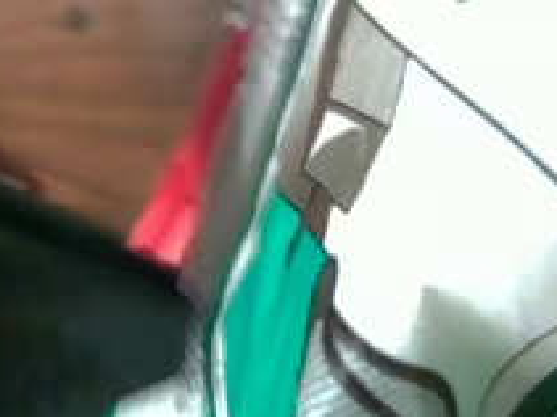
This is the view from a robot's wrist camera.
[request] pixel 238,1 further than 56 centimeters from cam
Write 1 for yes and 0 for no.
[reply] 0
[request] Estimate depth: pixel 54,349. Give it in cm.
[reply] 13.4 centimeters.
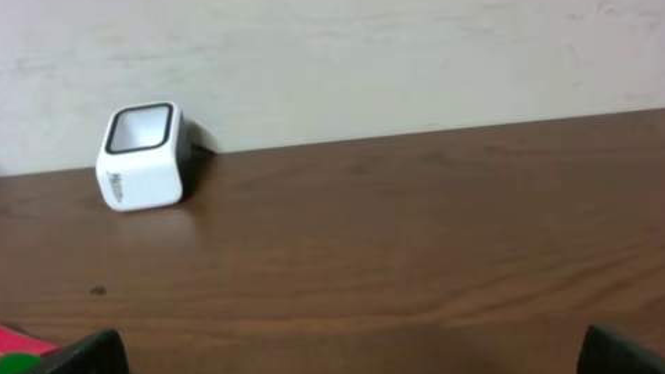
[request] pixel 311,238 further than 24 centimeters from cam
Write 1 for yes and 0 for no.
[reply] 1
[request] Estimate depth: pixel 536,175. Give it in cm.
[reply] 47.6 centimeters.
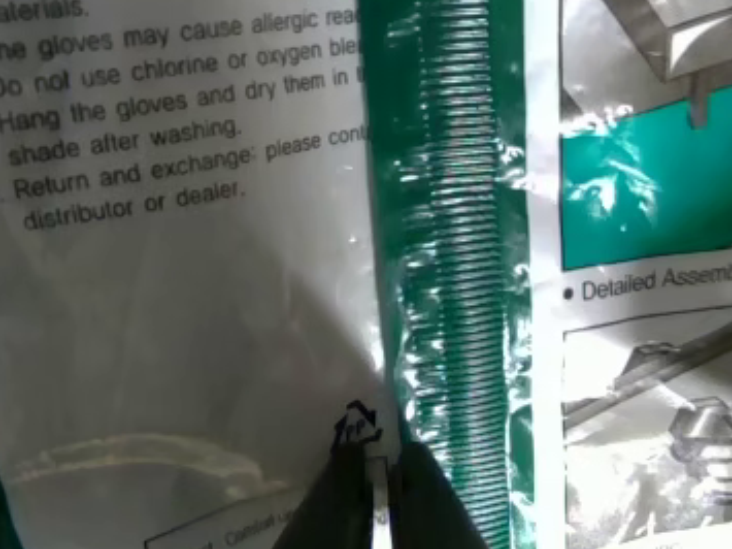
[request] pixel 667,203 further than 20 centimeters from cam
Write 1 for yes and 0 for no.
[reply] 0
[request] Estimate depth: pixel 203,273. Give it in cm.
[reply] 7.8 centimeters.
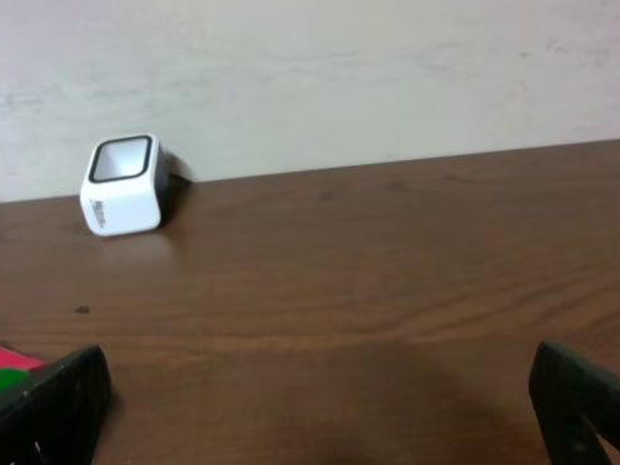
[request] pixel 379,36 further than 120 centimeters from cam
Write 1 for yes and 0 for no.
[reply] 0
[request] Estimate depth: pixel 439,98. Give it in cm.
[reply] 54.9 centimeters.
